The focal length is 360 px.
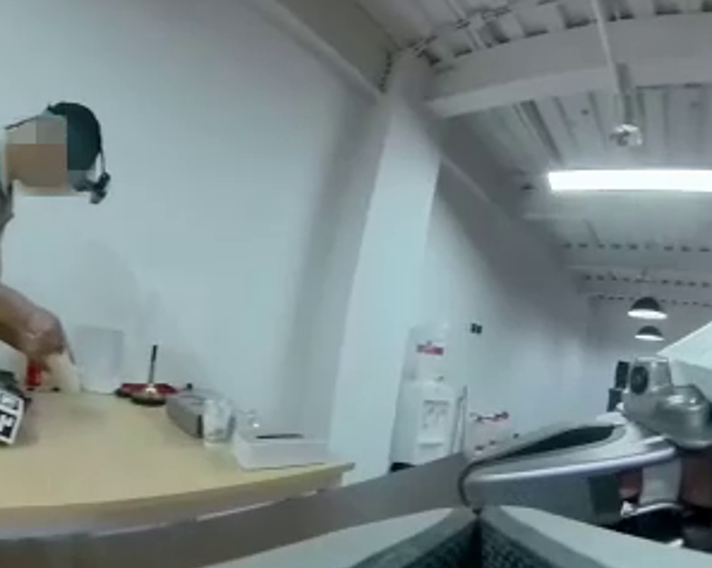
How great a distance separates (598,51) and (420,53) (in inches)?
45.45

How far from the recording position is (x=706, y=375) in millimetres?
104

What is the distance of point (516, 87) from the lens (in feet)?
6.05

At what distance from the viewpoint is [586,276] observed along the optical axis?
464.9 centimetres

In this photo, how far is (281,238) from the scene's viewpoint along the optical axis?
1976 mm

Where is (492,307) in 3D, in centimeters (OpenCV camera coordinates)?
(138.4, 23.0, 353.9)

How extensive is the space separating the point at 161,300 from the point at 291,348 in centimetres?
70.6

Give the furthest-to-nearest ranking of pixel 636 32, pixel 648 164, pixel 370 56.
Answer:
pixel 648 164 > pixel 370 56 > pixel 636 32

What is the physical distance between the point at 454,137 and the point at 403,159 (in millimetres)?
870

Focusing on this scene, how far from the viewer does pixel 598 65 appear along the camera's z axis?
1.46m

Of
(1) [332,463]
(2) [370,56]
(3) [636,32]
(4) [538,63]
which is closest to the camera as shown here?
(1) [332,463]

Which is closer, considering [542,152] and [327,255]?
[327,255]

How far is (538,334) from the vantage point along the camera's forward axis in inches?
173.27

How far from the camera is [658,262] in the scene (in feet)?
11.83

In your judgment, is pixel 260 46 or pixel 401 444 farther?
pixel 401 444

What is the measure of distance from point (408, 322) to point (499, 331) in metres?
1.84

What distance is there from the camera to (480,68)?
2.03m

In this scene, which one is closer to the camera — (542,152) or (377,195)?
(377,195)

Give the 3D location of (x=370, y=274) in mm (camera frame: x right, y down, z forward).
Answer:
(77, -55, 2064)

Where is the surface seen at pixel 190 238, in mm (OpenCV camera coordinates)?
(-735, -206, 1668)

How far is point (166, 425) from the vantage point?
1.06m

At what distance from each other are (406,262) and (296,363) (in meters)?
0.89

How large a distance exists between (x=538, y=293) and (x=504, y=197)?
1624mm
